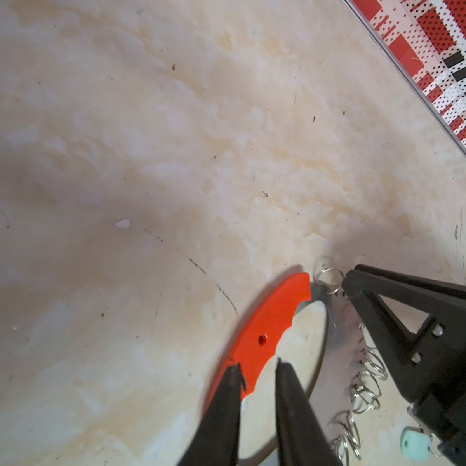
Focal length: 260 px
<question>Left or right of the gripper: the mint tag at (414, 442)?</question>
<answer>right</answer>
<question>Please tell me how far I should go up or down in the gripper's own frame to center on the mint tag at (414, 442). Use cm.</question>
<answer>down: 20.4</answer>
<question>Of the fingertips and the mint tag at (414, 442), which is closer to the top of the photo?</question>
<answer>the fingertips</answer>
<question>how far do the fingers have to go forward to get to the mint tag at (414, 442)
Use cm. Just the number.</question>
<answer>8.1</answer>
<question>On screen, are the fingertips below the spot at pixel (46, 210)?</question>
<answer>yes</answer>
